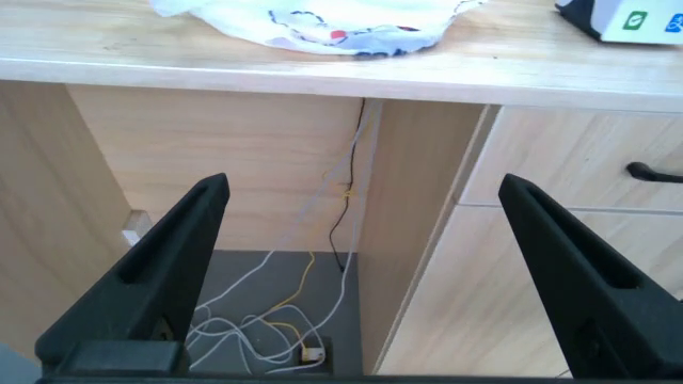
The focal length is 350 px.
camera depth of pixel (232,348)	105.9 cm
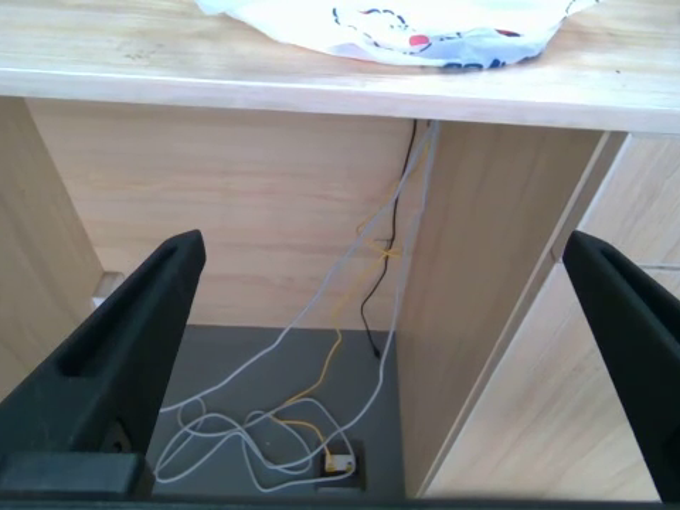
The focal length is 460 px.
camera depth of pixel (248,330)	127.8 cm
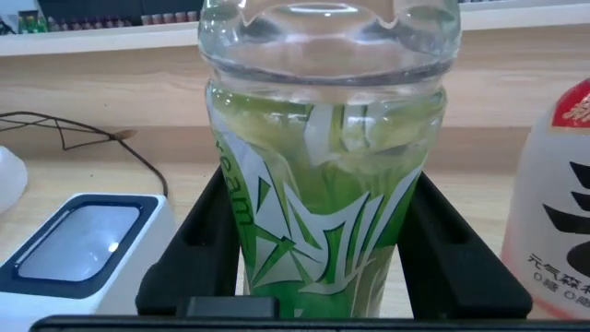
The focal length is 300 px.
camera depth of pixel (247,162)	7.7 cm
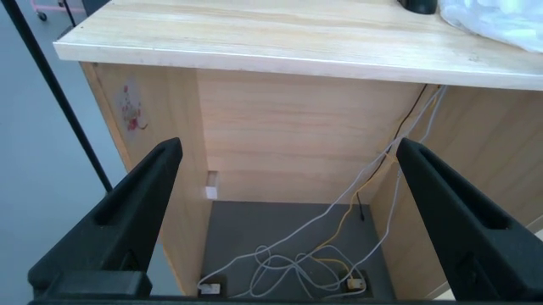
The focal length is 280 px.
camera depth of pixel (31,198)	125.2 cm
